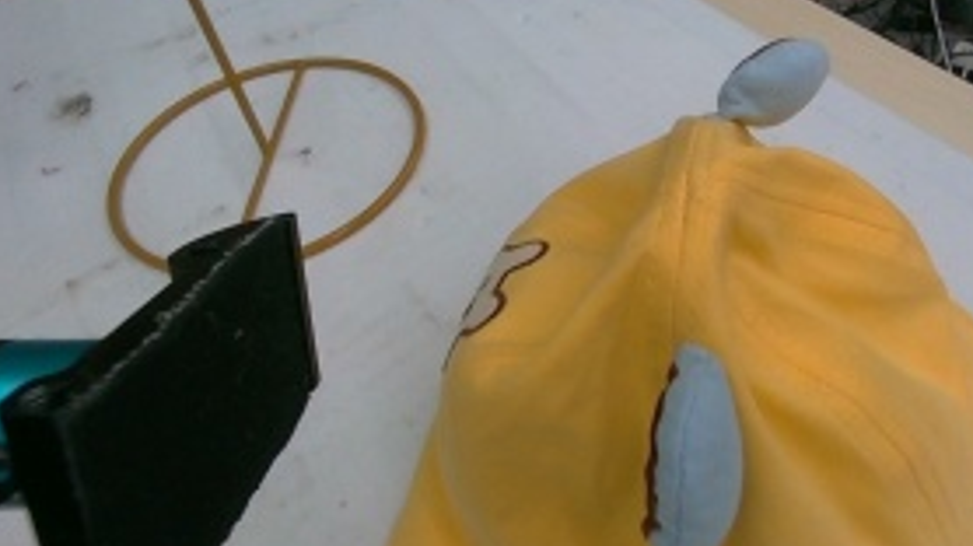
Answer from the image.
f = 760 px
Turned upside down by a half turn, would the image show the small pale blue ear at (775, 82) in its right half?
no
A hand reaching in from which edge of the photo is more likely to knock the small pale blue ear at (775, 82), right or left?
right
